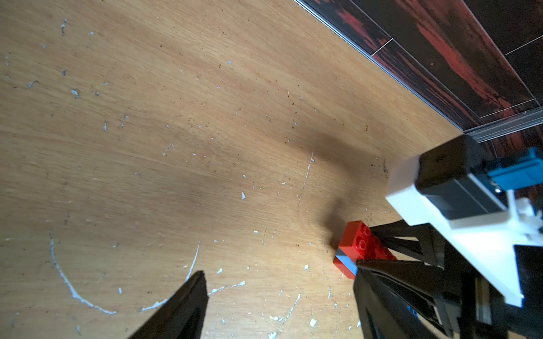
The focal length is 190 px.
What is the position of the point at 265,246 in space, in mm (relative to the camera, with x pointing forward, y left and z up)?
(206, 13, -76)

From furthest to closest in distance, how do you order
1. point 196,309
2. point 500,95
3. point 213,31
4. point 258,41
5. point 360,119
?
point 500,95 > point 360,119 > point 258,41 > point 213,31 > point 196,309

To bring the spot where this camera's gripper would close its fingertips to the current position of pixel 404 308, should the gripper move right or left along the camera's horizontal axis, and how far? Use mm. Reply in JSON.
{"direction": "right", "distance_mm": 45}

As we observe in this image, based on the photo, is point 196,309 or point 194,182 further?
point 194,182

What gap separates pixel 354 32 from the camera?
42.8cm

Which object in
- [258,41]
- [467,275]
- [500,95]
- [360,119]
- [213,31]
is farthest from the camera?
[500,95]

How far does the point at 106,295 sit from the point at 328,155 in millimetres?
274

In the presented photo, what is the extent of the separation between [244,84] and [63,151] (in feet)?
0.61

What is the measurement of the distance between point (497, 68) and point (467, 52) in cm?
10.6

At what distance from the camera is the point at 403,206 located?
0.11 meters

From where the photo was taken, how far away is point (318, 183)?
26.5cm

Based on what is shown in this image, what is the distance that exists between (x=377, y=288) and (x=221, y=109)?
21.2 cm

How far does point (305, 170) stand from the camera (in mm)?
260

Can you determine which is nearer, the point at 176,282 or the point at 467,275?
the point at 467,275

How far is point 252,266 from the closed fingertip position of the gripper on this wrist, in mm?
110

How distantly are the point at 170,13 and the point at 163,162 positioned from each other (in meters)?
0.17

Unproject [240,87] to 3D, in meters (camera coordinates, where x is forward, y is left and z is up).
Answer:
(0.245, 0.047, 0.102)

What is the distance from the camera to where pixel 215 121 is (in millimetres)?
216

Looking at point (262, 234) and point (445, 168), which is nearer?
point (445, 168)

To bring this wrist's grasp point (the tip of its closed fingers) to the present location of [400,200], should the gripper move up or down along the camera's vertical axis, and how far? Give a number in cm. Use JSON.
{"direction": "up", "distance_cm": 3.4}

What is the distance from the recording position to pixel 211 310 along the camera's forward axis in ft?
0.55

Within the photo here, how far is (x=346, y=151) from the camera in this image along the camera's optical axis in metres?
0.31

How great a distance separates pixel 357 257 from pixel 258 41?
30.2cm

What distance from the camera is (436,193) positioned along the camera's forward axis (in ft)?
0.32

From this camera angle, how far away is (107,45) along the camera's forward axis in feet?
0.60

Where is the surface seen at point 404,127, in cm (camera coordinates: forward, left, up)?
(44.0, -29.3, 9.5)

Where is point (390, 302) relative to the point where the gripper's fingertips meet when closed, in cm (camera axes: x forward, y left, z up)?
(-2.4, -4.2, 0.4)
